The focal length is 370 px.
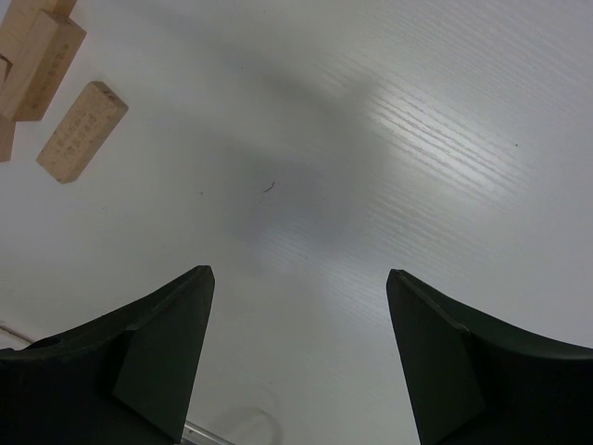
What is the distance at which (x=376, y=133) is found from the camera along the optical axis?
235mm

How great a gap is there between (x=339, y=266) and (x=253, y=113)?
0.402 ft

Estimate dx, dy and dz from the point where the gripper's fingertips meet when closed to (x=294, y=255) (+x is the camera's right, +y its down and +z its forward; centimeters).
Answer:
(-0.4, -0.1, 12.0)

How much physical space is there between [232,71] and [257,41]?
2.5 centimetres

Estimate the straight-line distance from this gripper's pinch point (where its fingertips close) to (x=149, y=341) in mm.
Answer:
69

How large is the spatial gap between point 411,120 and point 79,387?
0.221m

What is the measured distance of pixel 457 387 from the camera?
0.274ft

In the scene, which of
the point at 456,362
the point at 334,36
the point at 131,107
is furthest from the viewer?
the point at 131,107

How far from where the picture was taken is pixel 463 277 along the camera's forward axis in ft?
0.846

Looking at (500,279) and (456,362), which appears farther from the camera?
(500,279)

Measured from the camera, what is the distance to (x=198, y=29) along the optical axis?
0.750ft

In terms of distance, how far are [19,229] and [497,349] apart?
0.348 meters

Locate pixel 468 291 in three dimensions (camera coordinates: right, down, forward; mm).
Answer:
(119, 46, 261)

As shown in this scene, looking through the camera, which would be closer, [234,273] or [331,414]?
[234,273]

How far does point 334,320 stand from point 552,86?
8.28 inches

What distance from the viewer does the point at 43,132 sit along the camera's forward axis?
263 millimetres

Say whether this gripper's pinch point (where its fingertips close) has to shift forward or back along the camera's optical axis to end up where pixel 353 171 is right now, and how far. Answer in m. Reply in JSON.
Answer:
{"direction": "forward", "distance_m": 0.095}

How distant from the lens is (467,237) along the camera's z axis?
0.249 metres

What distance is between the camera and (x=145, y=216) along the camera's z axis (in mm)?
274

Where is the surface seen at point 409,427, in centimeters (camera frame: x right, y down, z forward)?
(9.0, 17.0, 30.6)

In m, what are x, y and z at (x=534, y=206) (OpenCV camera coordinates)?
(0.151, -0.014, 0.236)

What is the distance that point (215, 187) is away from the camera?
10.24 inches

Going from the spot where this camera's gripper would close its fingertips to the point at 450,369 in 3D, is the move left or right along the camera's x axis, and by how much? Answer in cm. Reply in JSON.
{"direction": "right", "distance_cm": 3.8}

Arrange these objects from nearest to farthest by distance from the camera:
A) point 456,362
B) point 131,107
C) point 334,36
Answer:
point 456,362 < point 334,36 < point 131,107

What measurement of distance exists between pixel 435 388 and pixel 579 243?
210 mm

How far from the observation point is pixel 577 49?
8.14 inches
